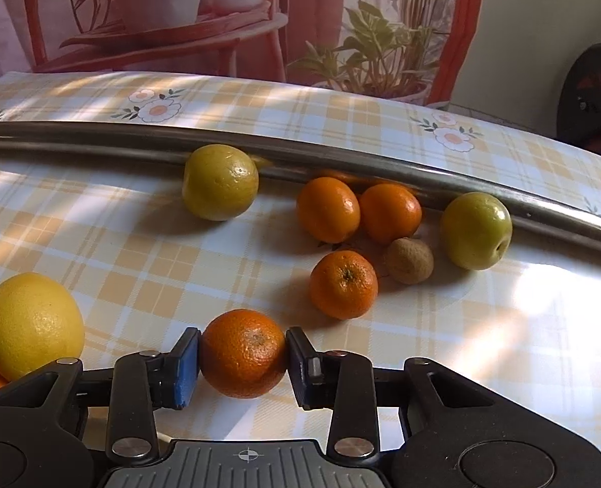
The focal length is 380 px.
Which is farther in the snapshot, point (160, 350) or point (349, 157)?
point (349, 157)

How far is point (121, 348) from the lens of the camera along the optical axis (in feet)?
0.592

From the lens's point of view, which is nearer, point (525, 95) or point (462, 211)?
point (462, 211)

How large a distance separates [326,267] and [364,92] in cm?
69.8

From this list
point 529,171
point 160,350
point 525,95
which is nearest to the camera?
point 160,350

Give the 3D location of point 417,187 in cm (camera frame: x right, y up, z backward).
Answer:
(7.6, 3.6, -23.6)

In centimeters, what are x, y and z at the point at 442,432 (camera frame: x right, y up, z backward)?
(2.8, -3.5, -6.2)

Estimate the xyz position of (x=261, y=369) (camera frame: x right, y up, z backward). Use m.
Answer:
(-0.012, -0.043, -0.123)

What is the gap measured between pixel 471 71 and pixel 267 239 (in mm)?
1255

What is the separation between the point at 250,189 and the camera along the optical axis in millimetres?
219

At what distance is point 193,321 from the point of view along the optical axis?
196 millimetres

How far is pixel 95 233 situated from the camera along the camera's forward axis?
0.736 ft

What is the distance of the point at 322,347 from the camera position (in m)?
0.193

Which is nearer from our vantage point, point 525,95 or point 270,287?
point 270,287

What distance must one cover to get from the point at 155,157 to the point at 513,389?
0.281 meters

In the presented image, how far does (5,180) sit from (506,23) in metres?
1.366

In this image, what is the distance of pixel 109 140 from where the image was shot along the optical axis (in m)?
0.251

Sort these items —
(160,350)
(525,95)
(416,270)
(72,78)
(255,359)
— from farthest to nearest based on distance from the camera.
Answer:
(525,95) > (72,78) > (416,270) > (160,350) > (255,359)

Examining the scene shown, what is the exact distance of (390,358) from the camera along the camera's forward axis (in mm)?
191

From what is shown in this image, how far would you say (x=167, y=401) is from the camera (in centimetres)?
9.0

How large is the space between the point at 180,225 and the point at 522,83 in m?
1.353

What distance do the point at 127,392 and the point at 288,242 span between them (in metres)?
0.166

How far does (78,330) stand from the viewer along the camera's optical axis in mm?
154
